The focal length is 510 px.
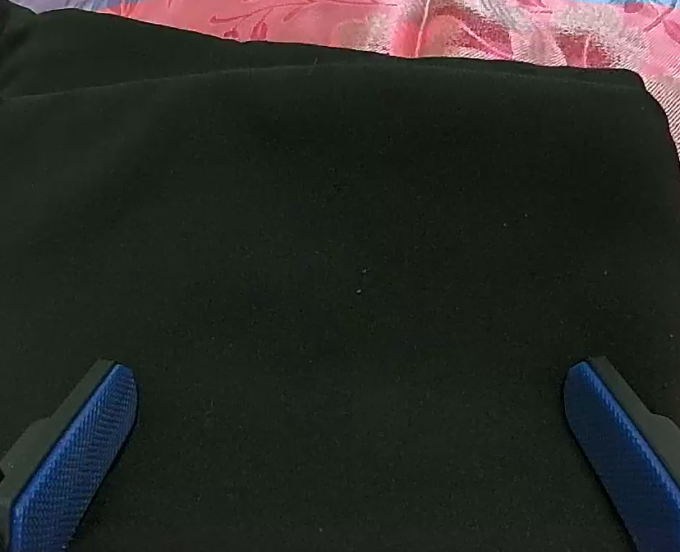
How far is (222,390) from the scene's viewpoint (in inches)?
4.51

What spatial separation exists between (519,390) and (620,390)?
2.3 cm

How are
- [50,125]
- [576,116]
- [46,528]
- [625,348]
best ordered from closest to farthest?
[46,528], [625,348], [576,116], [50,125]

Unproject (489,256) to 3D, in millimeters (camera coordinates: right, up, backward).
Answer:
(36, 4, -121)

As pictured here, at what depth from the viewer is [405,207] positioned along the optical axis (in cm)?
12.9

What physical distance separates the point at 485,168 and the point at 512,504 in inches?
3.29

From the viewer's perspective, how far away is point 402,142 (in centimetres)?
13.4

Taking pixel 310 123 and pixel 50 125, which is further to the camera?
pixel 50 125

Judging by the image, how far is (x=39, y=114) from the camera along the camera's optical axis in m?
0.17

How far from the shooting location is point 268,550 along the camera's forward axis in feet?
0.29

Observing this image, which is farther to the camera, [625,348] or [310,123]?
[310,123]

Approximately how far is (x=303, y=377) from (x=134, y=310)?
50mm

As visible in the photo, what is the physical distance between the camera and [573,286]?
114 mm

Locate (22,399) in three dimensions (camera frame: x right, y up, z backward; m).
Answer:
(-0.089, -0.037, -0.120)

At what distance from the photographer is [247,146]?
0.471 ft

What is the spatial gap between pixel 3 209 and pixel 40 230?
0.03m

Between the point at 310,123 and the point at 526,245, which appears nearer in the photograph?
the point at 526,245

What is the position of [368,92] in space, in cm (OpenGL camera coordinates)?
(0.8, 5.3, -13.9)

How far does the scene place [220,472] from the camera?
4.04 inches

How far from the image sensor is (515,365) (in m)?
0.11

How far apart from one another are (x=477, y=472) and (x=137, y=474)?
7.3 centimetres

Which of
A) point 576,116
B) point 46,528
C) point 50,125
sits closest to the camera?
point 46,528

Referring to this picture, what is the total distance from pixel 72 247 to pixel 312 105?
0.278 feet
